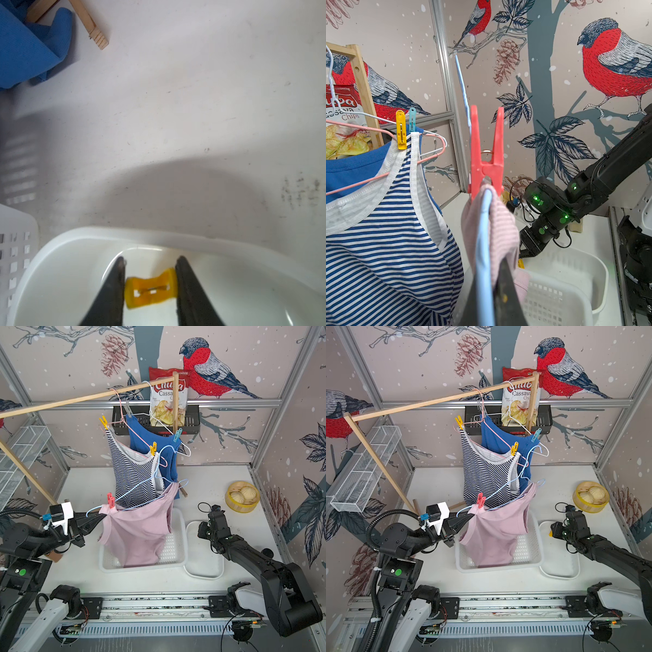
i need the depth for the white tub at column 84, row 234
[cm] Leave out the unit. 9.4
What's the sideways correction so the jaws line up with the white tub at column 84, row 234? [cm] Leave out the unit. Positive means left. 3.4
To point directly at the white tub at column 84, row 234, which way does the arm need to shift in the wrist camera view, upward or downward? up
